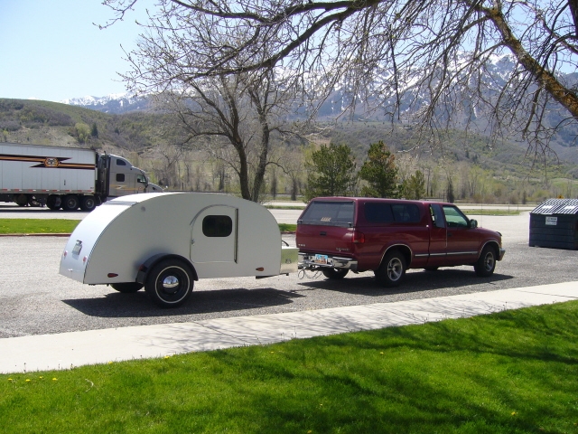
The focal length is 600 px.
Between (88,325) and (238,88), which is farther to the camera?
(238,88)

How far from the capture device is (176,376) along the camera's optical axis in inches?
233

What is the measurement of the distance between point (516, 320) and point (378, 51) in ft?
15.5

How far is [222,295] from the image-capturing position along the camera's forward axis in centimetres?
1160

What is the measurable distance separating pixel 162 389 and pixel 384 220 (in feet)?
26.9

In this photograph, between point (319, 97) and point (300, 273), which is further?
point (300, 273)

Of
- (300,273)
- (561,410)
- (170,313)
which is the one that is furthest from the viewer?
(300,273)

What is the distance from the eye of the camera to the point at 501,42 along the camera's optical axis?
9547 mm

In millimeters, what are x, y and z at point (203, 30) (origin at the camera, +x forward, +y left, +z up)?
(9641, 1364, 2980)

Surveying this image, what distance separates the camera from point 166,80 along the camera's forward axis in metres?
9.17

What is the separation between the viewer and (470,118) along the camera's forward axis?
10.1 metres

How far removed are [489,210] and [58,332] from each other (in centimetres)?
6221

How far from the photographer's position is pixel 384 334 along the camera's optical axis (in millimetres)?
8195

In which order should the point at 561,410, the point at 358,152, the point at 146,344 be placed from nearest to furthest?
the point at 561,410
the point at 146,344
the point at 358,152

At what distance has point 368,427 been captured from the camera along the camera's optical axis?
4863mm

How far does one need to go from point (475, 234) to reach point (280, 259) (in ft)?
19.3

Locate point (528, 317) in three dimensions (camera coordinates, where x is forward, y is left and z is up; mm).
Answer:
(9766, -3881, -1630)

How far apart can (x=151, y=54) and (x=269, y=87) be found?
3501 mm

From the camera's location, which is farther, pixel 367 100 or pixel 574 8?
pixel 367 100

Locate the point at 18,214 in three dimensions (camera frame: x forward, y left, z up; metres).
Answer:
(33.28, 14.92, 0.12)

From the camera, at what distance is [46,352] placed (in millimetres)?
6949

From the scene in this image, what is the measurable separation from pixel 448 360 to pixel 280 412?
2.66 meters

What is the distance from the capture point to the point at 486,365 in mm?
6773
